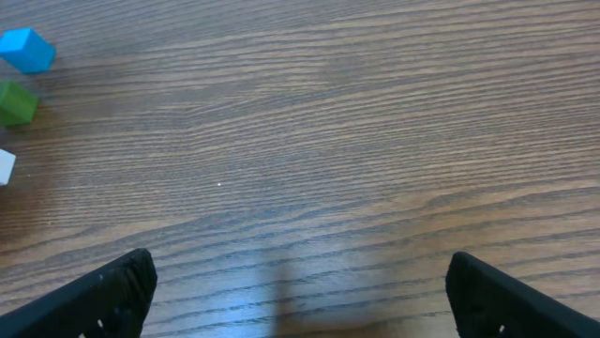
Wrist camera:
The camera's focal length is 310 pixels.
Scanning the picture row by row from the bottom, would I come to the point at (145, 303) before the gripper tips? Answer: Yes.
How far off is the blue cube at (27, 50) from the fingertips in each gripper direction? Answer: Looks like 24.8 centimeters left, 4.0 centimeters up and 21.6 centimeters forward.
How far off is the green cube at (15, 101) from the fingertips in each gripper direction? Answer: Looks like 23.7 centimeters left, 0.6 centimeters up and 17.1 centimeters forward.
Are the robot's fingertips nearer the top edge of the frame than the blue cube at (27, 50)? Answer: No.
